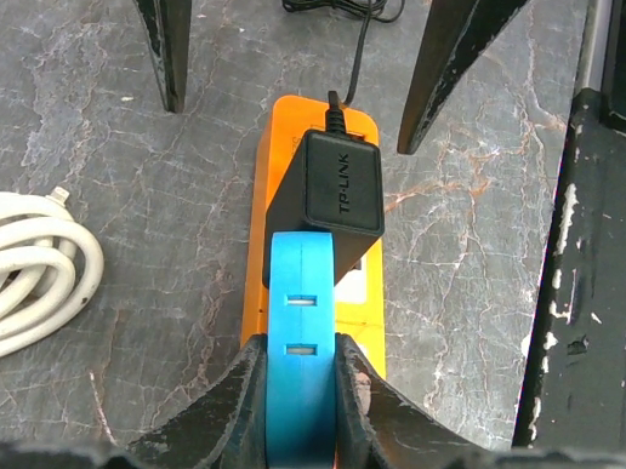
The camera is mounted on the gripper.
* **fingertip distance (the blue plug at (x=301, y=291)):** 0.02 m
